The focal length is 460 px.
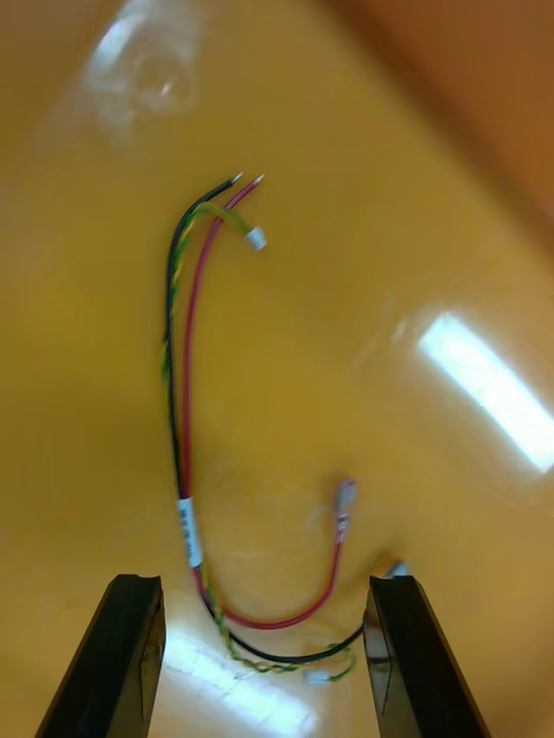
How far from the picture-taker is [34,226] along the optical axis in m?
0.130

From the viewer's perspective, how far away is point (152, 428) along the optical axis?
0.469 ft

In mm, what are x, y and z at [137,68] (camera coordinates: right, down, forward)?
(-36, -83, 125)

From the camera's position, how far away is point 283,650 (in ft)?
0.527

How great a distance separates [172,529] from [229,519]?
0.74 inches

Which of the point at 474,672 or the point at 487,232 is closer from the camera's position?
the point at 487,232

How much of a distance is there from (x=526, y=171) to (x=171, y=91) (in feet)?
0.356

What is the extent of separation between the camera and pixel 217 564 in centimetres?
15.3

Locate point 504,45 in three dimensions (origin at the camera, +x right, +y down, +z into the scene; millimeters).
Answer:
(70, -95, 132)

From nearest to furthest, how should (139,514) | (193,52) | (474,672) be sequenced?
(193,52)
(139,514)
(474,672)

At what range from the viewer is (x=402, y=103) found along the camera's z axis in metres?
0.132

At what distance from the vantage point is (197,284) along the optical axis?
0.447 ft

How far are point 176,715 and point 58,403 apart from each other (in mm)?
121

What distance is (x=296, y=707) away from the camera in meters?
0.165

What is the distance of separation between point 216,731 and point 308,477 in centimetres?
10.3

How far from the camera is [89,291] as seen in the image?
0.134 m

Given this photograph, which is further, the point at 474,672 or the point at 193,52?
the point at 474,672

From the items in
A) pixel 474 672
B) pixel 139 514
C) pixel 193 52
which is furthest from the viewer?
pixel 474 672

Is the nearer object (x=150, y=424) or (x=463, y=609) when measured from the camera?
(x=150, y=424)

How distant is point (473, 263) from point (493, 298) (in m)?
0.013

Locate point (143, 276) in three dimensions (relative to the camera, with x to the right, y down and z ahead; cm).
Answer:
(-3.7, -2.7, 13.5)

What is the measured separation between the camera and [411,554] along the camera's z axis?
0.158 metres

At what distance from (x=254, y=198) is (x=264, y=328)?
3.8 cm
